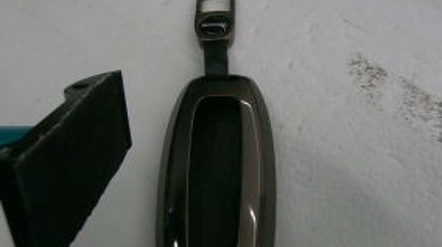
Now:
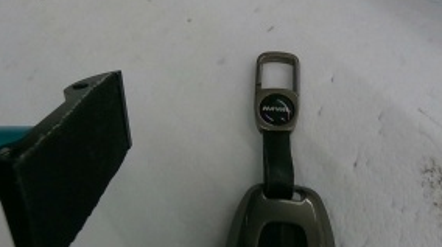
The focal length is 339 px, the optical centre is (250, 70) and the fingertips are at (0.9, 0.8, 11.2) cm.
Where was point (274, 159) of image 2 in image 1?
[212, 57]
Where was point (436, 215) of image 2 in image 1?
[365, 94]
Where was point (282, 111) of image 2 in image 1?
[219, 26]
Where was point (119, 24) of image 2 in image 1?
out of view
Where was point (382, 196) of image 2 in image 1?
[315, 86]
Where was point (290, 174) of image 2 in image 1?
[226, 67]
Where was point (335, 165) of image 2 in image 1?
[271, 67]
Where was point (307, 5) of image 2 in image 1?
out of view
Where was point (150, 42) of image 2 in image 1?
out of view
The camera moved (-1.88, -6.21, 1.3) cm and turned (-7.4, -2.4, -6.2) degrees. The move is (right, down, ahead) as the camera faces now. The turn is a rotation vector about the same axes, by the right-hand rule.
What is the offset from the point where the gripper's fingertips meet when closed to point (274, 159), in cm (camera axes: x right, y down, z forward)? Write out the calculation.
Match in image 1: (212, 57)
Lens distortion: small
Without the rotation = (212, 57) rotated by (7.4, 2.4, 6.2) degrees = (230, 10)
Shift in y = 10 − 159 = -149 px
Pixels from centre = 10 − 70 = -60 px
Depth = (focal length × move down − pixels from centre × move ahead) ÷ shift = (339 × (-6.21) − (-60) × 1.3) ÷ (-149) = (-2105.19 − (-78)) ÷ (-149) = -2027.19 ÷ (-149) = 13.6 cm
Right of the camera = (x − centre x) × depth ÷ focal length = (274 − 250) × 13.6 ÷ 339 = 1.0 cm
Down from the camera = (y − centre y) × depth ÷ focal length = (159 − 70) × 13.6 ÷ 339 = 3.6 cm
From the fingertips = (right, down, depth) − fingertips = (1.0, 3.6, 13.6) − (0.9, 0.8, 11.2) = (0.1, 2.8, 2.4) cm
Would the fingertips close on that exact spot? no
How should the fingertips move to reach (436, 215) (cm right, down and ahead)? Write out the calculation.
Match in image 1: (365, 94)
Lens distortion: small
Without the rotation = (365, 94) rotated by (7.4, 2.4, 6.2) degrees = (380, 63)
Shift in y = 63 − 215 = -152 px
Pixels from centre = 63 − 70 = -7 px
Depth = (focal length × move down − pixels from centre × move ahead) ÷ shift = (339 × (-6.21) − (-7) × 1.3) ÷ (-152) = (-2105.19 − (-9.1)) ÷ (-152) = -2096.09 ÷ (-152) = 13.8 cm
Right of the camera = (x − centre x) × depth ÷ focal length = (436 − 250) × 13.8 ÷ 339 = 7.6 cm
Down from the camera = (y − centre y) × depth ÷ focal length = (215 − 70) × 13.8 ÷ 339 = 5.9 cm
From the fingertips = (right, down, depth) − fingertips = (7.6, 5.9, 13.8) − (0.9, 0.8, 11.2) = (6.7, 5.1, 2.6) cm
Would the fingertips close on that exact spot? no
